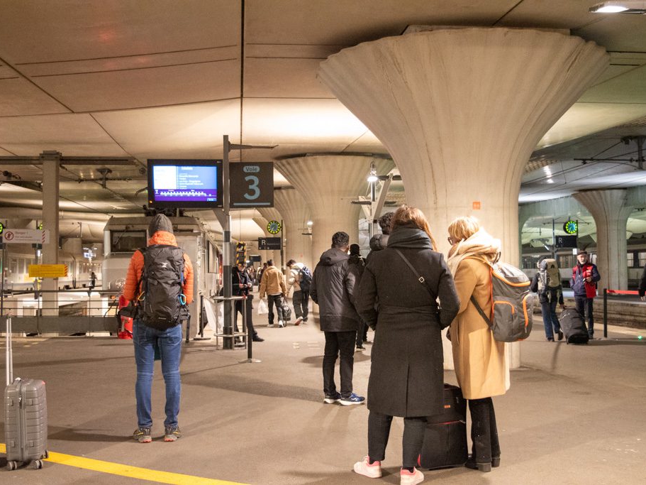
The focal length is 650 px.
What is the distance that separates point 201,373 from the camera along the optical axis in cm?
913

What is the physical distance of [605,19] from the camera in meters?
8.42

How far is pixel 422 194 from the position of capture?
932 centimetres

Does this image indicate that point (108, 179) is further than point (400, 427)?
Yes

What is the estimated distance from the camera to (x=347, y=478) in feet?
15.0

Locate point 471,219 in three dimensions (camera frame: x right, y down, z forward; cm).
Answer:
(111, -17, 491)

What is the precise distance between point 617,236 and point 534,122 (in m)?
22.8

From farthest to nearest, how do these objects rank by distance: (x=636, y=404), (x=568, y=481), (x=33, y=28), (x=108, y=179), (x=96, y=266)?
(x=96, y=266) > (x=108, y=179) > (x=33, y=28) > (x=636, y=404) > (x=568, y=481)

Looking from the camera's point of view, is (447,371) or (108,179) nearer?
(447,371)

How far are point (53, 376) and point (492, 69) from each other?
7.24 metres

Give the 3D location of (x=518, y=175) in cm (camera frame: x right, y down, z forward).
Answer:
(282, -96, 948)

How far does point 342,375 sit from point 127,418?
224 cm

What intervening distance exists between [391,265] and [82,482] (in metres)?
2.63

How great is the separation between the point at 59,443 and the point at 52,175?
43.4 feet

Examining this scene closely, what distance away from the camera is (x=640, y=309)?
20.7 meters

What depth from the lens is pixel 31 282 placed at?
38.7 metres

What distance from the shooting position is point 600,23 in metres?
8.57

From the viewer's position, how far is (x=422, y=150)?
9.25 meters

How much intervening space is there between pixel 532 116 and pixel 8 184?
2024 cm

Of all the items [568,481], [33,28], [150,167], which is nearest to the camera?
[568,481]

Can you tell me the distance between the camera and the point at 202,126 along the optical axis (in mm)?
14527

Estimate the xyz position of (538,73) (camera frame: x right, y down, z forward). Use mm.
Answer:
(2846, -2229, 8688)

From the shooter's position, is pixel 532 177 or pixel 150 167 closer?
pixel 150 167
